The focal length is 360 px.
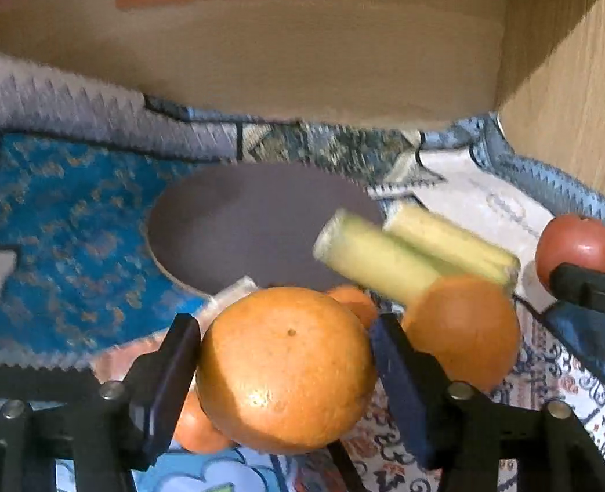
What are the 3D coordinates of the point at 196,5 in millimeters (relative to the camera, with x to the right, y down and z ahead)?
(-112, -259, 310)

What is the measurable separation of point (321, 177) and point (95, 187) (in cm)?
21.7

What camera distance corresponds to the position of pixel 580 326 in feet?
0.647

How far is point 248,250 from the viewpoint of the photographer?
273 mm

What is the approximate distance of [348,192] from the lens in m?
0.326

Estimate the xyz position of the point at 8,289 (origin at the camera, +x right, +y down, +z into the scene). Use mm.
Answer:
(-240, 39, 218)

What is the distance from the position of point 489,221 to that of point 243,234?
244mm

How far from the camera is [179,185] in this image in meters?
0.313

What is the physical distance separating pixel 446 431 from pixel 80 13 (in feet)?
1.483

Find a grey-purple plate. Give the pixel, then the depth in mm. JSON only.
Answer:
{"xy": [252, 221], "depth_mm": 306}

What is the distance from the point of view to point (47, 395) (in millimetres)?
148

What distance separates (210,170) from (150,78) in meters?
0.140

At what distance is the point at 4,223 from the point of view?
0.239 m

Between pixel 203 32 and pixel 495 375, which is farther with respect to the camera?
pixel 203 32

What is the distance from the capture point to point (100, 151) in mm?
270

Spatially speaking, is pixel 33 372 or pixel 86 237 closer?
pixel 33 372

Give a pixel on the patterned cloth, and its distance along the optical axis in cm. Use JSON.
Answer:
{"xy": [72, 227], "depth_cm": 28.0}

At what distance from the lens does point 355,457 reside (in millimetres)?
146

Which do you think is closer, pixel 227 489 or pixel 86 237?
pixel 227 489
